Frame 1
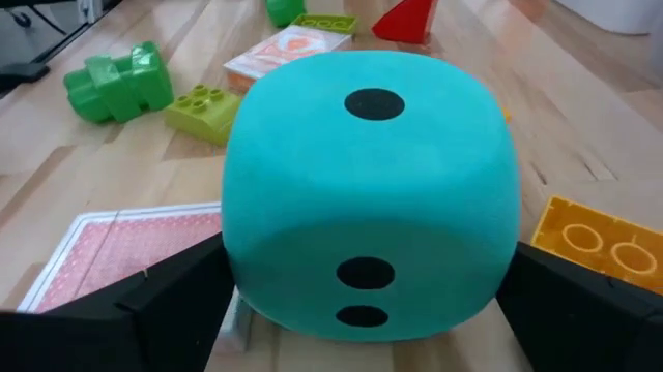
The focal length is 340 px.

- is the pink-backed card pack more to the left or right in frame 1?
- Left
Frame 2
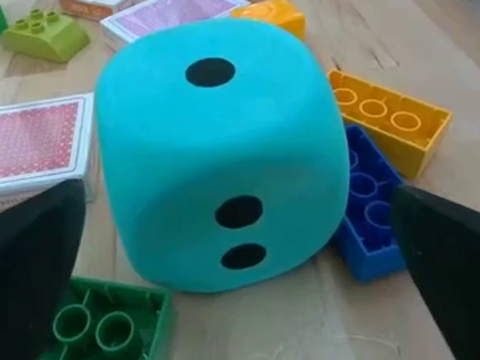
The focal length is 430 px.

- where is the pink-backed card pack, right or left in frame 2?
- Left
